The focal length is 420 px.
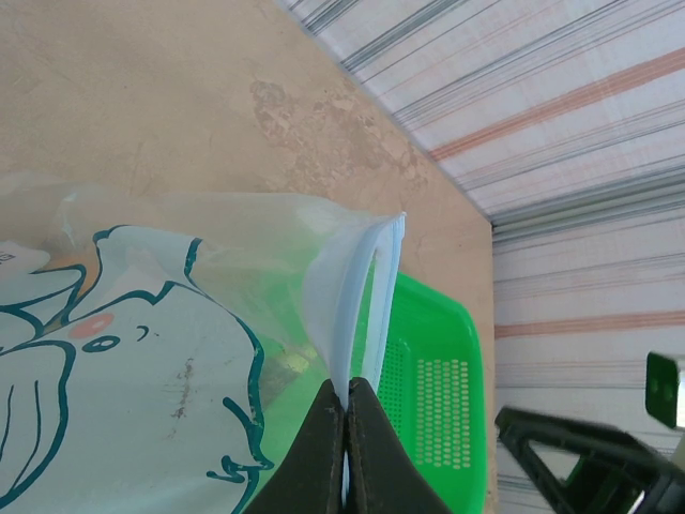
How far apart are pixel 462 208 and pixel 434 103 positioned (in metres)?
0.235

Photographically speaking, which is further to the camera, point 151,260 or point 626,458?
point 151,260

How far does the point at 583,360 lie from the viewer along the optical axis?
0.790 m

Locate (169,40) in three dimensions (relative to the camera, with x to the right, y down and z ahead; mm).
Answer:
(-165, -210, 405)

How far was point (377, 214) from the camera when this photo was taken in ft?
2.023

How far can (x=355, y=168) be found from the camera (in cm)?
59.9

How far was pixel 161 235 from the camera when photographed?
0.345 meters

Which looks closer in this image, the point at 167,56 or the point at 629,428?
the point at 167,56

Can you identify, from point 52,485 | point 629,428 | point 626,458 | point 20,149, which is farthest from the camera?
point 629,428

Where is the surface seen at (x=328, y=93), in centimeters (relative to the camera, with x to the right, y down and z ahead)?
(-1.4, -22.5, 58.3)

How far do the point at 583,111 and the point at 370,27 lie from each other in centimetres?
38.5

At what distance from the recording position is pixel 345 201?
0.564 meters

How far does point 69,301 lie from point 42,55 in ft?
0.625

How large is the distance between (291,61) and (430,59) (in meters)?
0.229

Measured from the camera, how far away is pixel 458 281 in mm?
777

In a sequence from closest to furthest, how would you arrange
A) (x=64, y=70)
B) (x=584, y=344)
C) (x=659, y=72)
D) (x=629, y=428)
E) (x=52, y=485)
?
(x=52, y=485) < (x=64, y=70) < (x=659, y=72) < (x=629, y=428) < (x=584, y=344)

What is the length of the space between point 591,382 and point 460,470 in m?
0.411

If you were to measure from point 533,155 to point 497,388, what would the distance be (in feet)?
1.573

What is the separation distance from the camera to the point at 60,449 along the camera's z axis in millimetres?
273

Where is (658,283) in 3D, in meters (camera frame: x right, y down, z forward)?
(0.590, 0.053, 0.759)

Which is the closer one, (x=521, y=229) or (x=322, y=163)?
(x=322, y=163)

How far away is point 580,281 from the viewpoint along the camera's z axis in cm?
85.0

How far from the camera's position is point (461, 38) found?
59.7 centimetres
